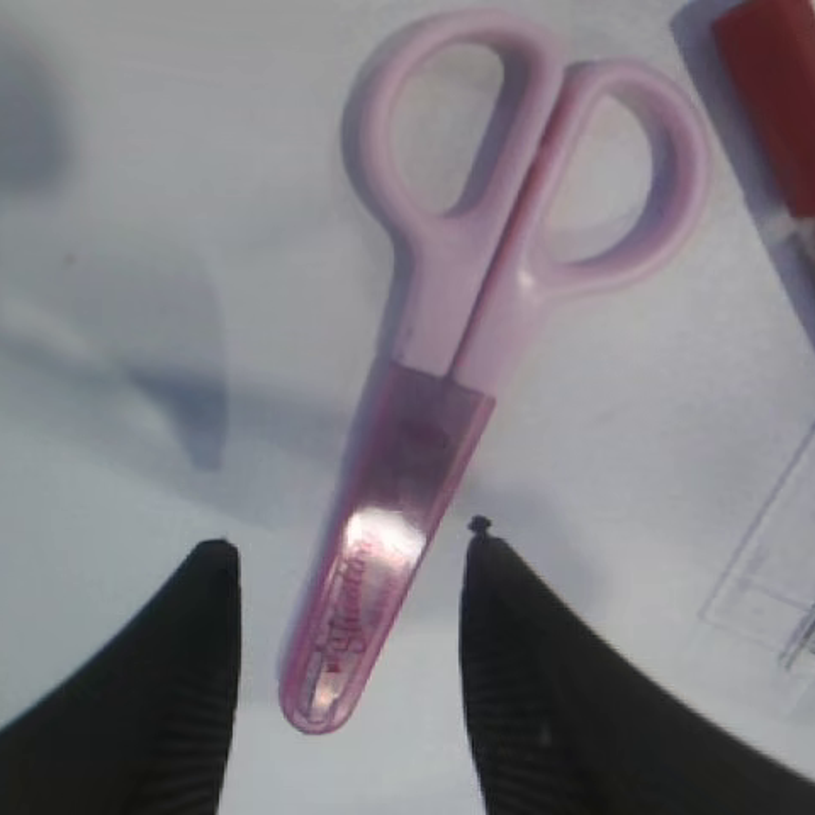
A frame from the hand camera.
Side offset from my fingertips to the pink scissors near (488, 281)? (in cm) Just about 2.2 cm to the right.
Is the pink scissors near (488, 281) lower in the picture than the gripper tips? No.
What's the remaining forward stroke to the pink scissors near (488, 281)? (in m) 0.032 m from the fingertips.
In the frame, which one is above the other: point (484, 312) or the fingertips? Point (484, 312) appears above the fingertips in the frame.
